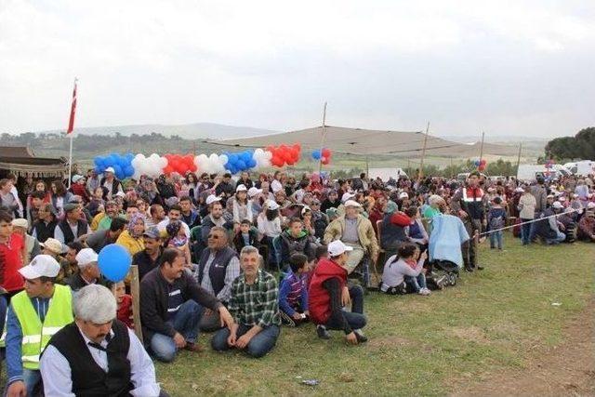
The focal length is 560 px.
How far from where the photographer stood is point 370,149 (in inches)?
930

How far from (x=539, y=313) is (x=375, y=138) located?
525 inches

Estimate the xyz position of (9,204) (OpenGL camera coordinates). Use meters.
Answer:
(-4.69, -0.09, -9.18)

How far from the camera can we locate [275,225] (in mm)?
9289

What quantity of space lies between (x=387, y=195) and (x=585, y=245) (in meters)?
5.18

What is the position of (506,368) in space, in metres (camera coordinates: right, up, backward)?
(2.00, -1.63, -5.39)

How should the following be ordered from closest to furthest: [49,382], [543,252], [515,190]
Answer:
[49,382] < [543,252] < [515,190]

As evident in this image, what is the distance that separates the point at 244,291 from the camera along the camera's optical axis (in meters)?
5.73

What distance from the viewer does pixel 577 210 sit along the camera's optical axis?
14.0 m

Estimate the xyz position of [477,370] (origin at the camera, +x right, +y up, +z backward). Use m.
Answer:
(1.70, -1.62, -5.32)

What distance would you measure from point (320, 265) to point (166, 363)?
180 cm

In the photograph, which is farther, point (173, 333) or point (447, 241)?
point (447, 241)

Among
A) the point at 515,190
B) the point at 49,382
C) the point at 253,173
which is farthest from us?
the point at 253,173

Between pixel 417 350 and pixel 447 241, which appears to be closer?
pixel 417 350

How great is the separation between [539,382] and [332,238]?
12.8 ft

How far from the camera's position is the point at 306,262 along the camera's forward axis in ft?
21.5

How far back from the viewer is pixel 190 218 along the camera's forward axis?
9117 millimetres

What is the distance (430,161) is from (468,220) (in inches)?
2215

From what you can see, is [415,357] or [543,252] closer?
[415,357]

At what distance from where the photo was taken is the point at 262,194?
10.9 m

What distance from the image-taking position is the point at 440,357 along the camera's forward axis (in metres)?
5.63

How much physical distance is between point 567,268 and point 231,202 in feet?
20.8

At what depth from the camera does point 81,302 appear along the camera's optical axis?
299 centimetres
